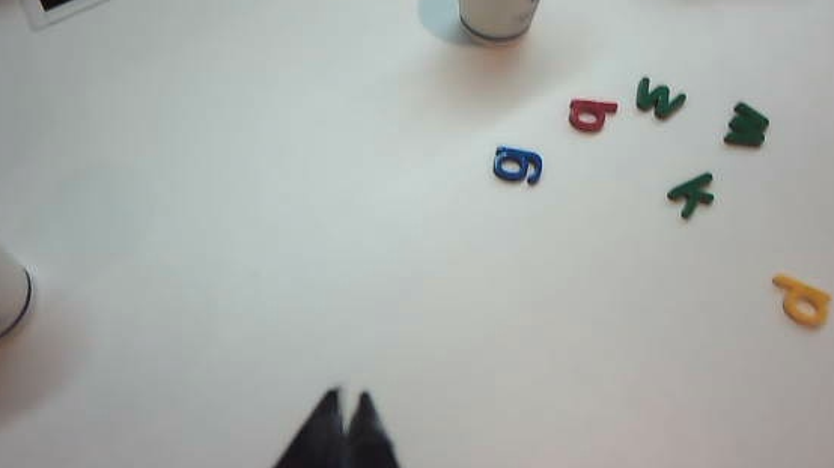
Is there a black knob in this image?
No.
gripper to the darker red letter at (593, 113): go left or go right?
right
